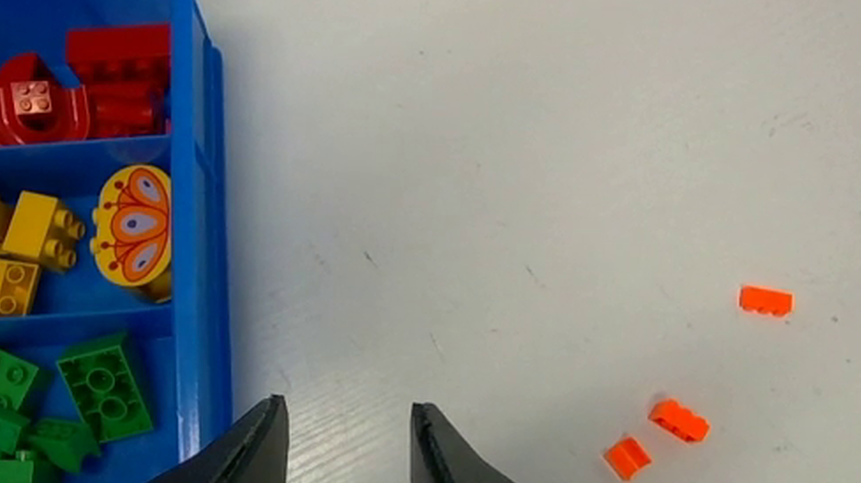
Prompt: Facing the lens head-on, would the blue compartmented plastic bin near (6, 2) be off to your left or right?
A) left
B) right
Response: B)

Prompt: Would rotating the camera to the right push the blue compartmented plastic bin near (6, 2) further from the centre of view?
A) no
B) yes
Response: B)

